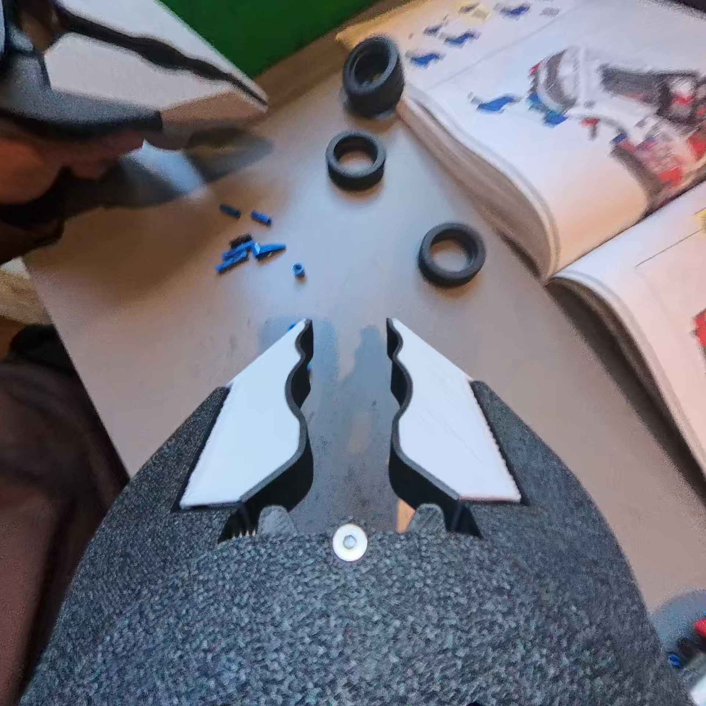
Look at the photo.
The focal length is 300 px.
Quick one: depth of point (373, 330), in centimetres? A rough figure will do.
20 cm
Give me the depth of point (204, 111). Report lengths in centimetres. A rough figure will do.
16 cm
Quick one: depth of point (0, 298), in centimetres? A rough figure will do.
64 cm
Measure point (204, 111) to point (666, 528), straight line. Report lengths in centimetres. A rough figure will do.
35 cm
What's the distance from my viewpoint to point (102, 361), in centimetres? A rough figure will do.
19 cm
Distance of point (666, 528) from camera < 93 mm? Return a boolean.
False
